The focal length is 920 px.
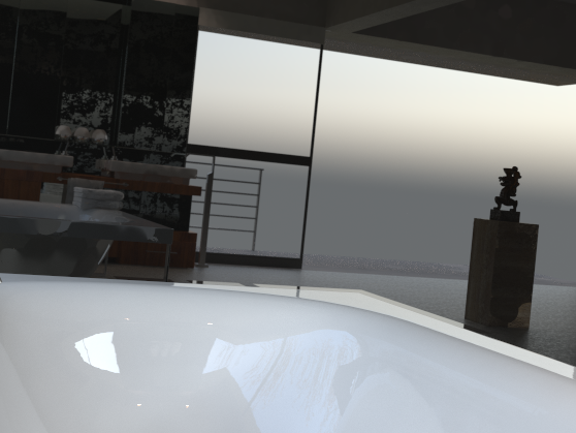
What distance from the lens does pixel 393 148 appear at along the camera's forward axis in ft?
13.4

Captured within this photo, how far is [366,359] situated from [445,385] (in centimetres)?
33

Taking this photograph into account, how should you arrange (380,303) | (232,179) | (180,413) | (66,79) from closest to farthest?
1. (180,413)
2. (380,303)
3. (66,79)
4. (232,179)

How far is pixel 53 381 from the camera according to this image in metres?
2.17

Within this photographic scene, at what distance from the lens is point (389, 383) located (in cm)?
210

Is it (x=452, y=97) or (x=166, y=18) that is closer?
(x=166, y=18)

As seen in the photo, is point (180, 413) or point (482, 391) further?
point (180, 413)

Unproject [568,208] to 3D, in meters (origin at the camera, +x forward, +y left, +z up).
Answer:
(4.43, -1.35, 0.04)

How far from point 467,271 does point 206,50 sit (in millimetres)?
1577

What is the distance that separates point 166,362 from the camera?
2.34 meters

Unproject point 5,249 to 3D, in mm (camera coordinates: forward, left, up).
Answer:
(3515, 1084, -126)

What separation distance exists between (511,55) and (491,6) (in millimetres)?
245

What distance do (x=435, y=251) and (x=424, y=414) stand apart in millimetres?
2304

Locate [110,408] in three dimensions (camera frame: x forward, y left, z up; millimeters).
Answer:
(2248, 431, -467)

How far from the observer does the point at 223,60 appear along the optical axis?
12.4 ft

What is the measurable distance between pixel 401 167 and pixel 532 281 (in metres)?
0.89

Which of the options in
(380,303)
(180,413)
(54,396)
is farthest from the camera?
(380,303)

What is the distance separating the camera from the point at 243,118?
3817 mm

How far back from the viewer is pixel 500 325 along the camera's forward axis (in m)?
4.34

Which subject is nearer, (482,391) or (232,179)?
(482,391)

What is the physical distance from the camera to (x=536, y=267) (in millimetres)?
4388

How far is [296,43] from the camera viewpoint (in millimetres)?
3880

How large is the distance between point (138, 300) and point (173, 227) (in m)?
1.40
